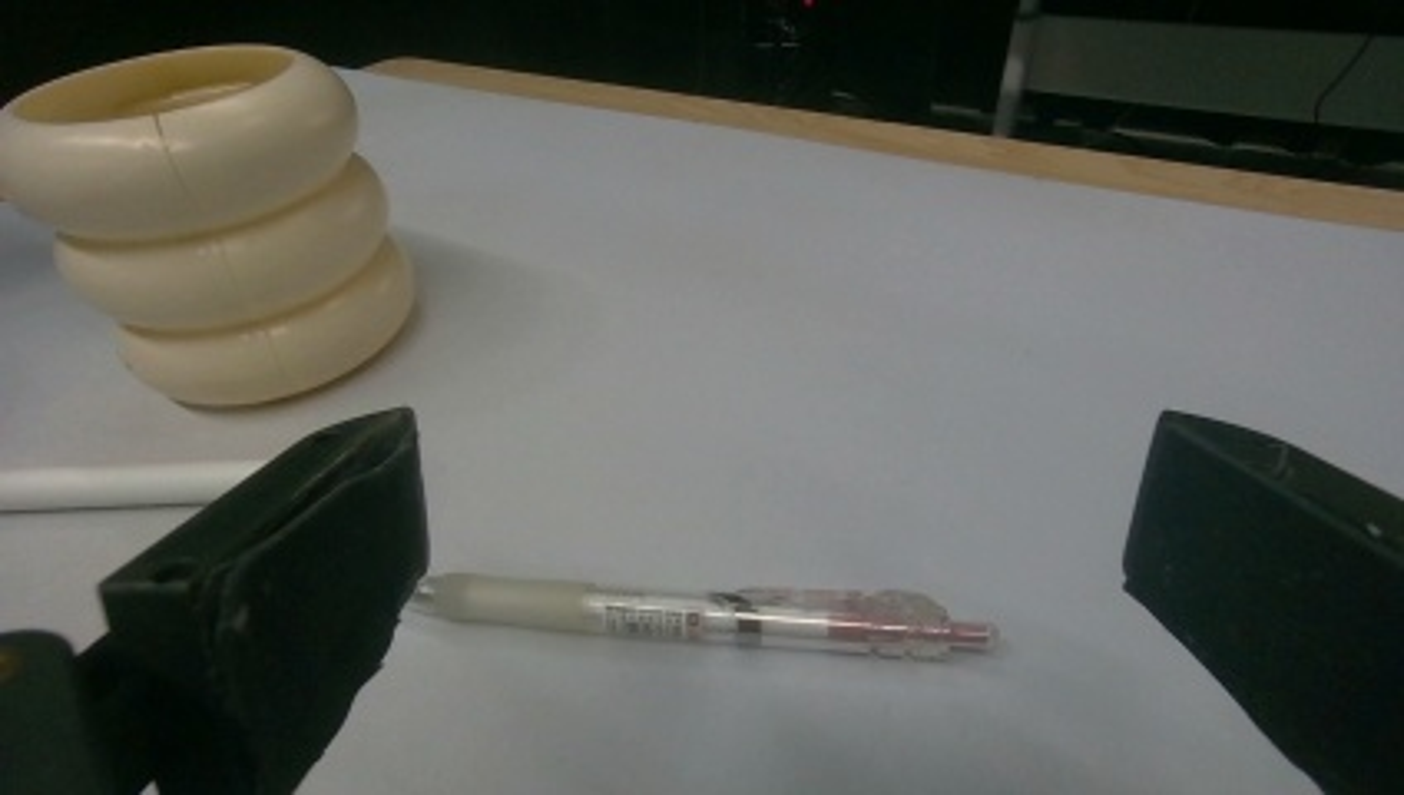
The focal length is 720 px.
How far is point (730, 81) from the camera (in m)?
1.672
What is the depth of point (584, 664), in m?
0.172
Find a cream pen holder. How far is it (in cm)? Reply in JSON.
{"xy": [183, 160], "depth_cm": 19.8}
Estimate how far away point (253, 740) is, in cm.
5.8
